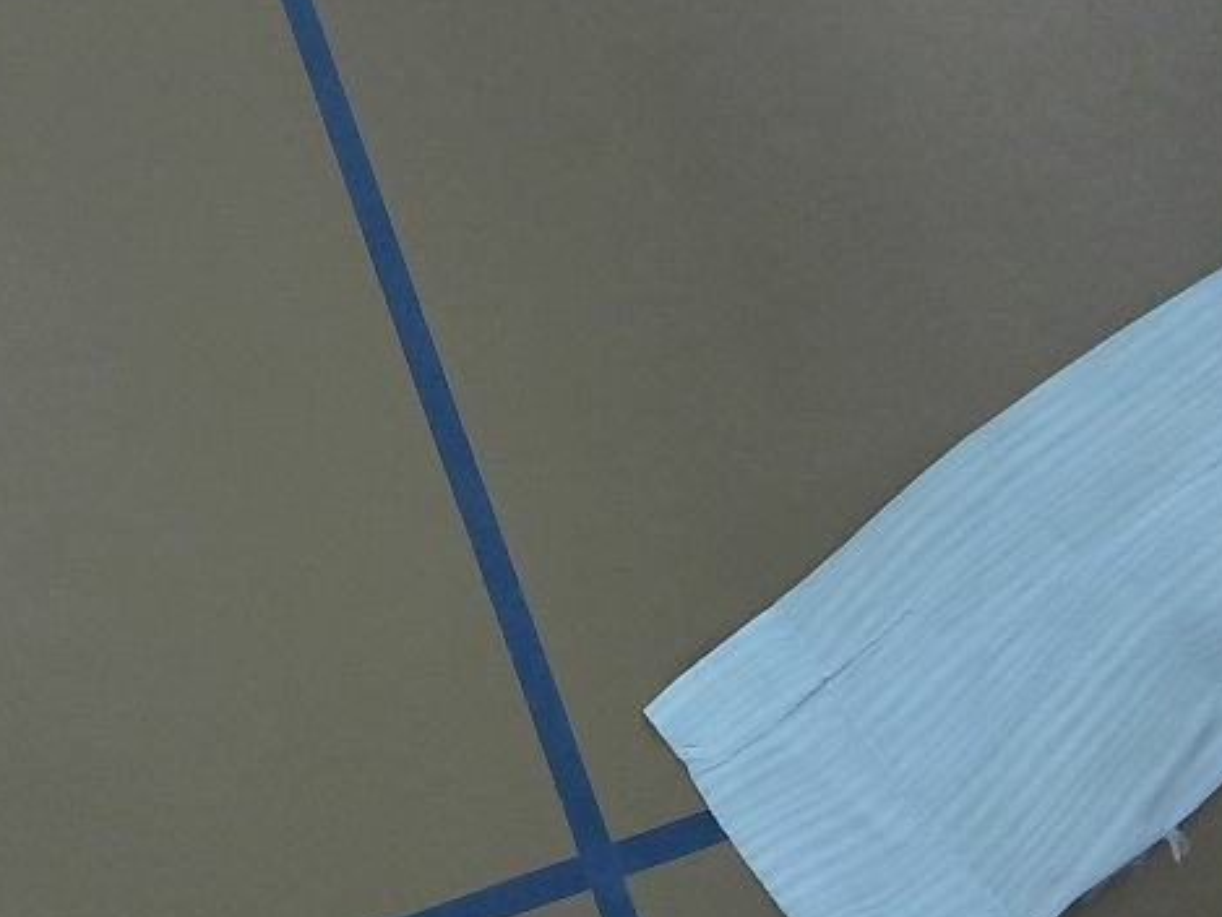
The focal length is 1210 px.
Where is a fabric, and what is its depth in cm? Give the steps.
Location: (1085, 618)
Endpoints: (977, 433), (1218, 782)
Apparent size = √((1218 - 977)² + (782 - 433)²) = 424 px
Real size ≈ 11.8 cm
Distance from the camera = focal length · real size / apparent size = 1210 · 11.8 / 424 = 33.7 cm
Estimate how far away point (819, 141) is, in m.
0.39
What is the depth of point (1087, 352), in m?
0.37
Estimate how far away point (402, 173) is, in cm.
39.7
